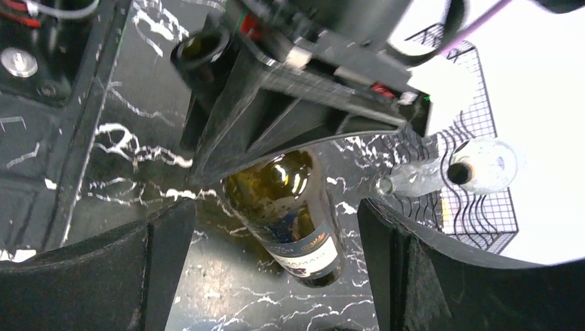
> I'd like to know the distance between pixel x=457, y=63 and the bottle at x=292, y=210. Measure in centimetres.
73.1
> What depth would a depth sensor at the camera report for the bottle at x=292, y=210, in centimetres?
20.7
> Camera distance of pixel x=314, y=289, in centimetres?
38.8
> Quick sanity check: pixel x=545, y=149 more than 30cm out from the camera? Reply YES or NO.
YES
